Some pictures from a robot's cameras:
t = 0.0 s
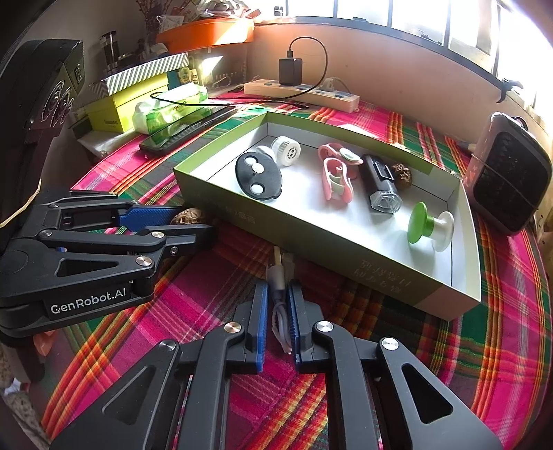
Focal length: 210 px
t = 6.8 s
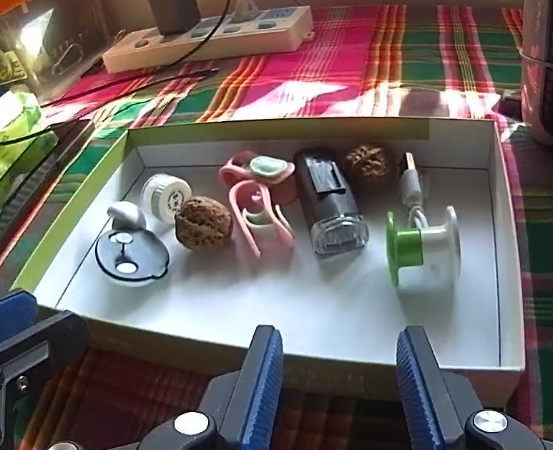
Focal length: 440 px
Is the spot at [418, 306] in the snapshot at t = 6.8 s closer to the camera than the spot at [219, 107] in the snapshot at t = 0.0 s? Yes
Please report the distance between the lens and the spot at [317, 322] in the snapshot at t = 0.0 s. 3.2 inches
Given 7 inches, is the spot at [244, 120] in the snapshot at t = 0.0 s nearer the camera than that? No
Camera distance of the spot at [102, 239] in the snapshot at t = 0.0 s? 2.9 inches
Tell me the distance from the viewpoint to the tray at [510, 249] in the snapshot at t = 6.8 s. 6.4 inches
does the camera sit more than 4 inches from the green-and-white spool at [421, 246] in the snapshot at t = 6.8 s Yes
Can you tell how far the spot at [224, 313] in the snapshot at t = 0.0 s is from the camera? 4.7 inches
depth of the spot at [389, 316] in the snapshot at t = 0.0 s 4.5 inches
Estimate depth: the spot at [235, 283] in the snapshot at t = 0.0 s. 5.2 inches
